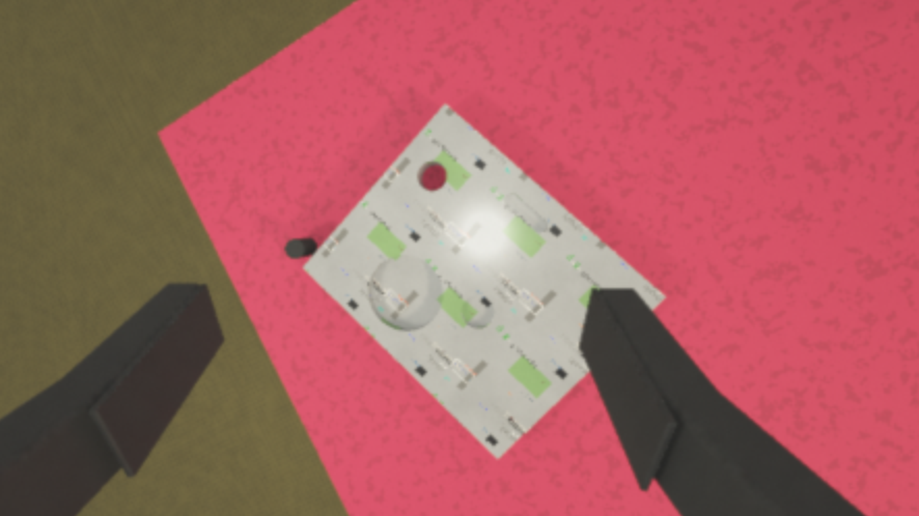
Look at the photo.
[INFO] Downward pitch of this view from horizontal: 83 deg
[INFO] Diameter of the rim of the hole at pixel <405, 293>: 5 centimeters
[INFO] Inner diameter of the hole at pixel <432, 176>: 2 centimeters
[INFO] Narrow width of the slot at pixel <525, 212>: 1 centimeter
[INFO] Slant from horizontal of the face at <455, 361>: 0 deg
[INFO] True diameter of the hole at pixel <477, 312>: 2 centimeters
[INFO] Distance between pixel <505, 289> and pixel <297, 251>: 14 centimeters
